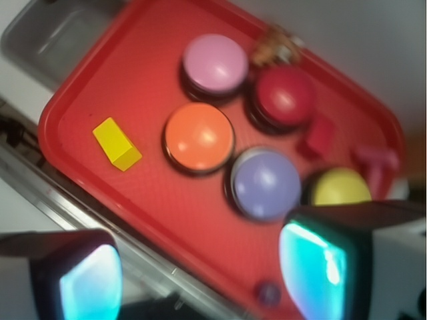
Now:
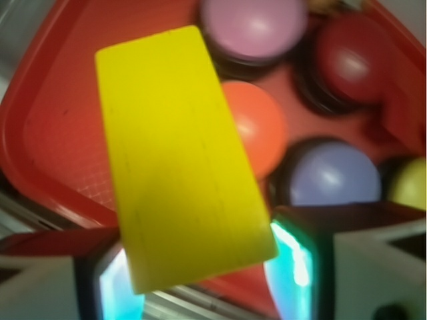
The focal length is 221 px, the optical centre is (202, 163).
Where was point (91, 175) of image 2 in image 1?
[100, 158]
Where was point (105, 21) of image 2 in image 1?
[127, 60]
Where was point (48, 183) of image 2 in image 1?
[69, 160]
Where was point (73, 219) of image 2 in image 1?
[81, 186]
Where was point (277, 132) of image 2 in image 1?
[226, 136]
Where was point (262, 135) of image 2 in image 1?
[216, 137]
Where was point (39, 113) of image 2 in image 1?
[72, 113]
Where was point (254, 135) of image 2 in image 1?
[211, 136]
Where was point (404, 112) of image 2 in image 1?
[326, 134]
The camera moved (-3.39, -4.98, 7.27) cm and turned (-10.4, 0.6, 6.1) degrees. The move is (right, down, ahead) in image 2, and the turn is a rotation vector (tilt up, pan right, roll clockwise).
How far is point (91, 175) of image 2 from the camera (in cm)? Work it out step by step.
Match in image 1: (100, 158)
Lens distortion: small
Without the rotation = (100, 158) rotated by (10.4, -0.6, -6.1) degrees = (93, 129)
Shift in y = 129 - 175 = -46 px
Pixels from centre = 129 - 163 = -34 px
Depth = (focal length * move down - pixels from centre * move ahead) / shift = (221 * (-4.98) - (-34) * 7.27) / (-46) = (-1100.58 - (-247.18)) / (-46) = -853.4 / (-46) = 18.6 cm
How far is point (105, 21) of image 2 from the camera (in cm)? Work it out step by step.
Match in image 1: (127, 60)
Lens distortion: too large to triangulate
Estimated depth ~ 17.7 cm
